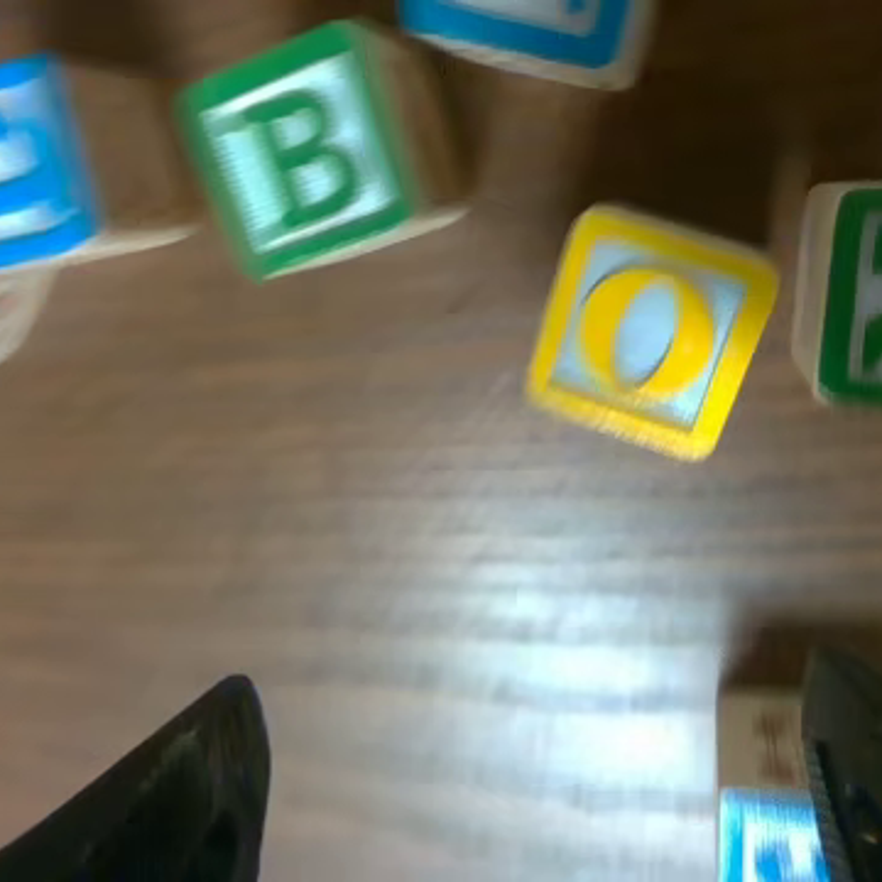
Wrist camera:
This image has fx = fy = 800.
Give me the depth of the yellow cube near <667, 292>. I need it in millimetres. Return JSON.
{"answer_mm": 113}
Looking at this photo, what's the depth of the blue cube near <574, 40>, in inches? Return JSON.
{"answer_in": 4.2}
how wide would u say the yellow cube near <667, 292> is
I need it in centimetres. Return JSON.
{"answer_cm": 2.9}
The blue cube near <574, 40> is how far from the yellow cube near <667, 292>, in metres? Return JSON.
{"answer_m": 0.036}
